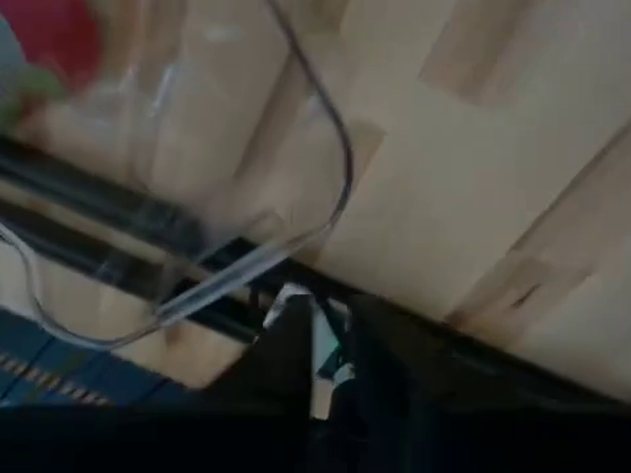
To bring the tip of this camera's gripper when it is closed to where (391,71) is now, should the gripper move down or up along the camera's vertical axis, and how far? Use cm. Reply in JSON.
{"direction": "up", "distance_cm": 9.9}

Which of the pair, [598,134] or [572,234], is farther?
[572,234]

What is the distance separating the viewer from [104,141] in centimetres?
25.4

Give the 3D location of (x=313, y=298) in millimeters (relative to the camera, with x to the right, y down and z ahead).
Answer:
(-2, 39, 264)

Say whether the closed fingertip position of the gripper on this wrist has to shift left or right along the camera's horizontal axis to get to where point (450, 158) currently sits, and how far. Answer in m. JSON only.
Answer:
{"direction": "right", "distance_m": 0.066}

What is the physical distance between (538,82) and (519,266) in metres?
0.102

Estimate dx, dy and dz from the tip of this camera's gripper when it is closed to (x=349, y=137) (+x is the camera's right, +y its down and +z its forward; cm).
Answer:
(1.5, -7.3, 11.7)

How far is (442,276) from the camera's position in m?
0.263

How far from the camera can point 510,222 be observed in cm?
23.7

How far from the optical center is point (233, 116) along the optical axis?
0.230 meters

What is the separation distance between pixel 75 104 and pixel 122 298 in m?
0.146

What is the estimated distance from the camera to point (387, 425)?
78 millimetres

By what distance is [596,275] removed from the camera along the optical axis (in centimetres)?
24.5

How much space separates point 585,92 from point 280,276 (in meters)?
0.181

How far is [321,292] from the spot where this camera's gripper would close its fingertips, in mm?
159

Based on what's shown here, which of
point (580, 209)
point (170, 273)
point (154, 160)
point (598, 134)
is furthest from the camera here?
point (170, 273)

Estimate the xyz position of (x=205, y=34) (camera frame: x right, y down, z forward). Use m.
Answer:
(-0.055, -0.101, 0.210)

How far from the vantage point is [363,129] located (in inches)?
8.77

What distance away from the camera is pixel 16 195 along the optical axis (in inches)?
11.31

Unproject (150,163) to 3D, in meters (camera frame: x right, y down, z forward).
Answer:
(-0.102, -0.045, 0.256)

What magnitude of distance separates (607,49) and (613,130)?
0.037m

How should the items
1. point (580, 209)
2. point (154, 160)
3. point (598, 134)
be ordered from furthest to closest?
point (154, 160) → point (580, 209) → point (598, 134)

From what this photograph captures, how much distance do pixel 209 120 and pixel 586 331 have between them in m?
0.256

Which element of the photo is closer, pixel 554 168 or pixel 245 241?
pixel 554 168

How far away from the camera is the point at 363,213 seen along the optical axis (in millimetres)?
249

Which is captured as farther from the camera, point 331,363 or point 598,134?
point 331,363

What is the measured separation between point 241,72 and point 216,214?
0.296 ft
